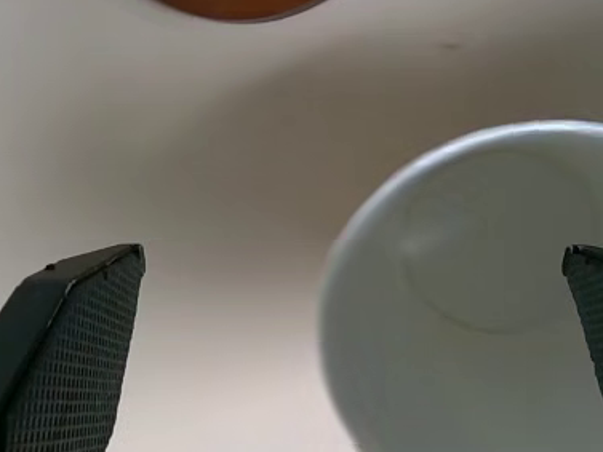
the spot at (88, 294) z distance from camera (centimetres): 7.8
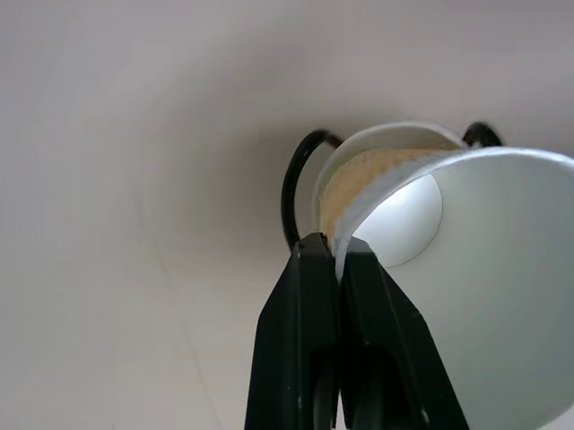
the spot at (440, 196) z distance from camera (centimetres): 16.4
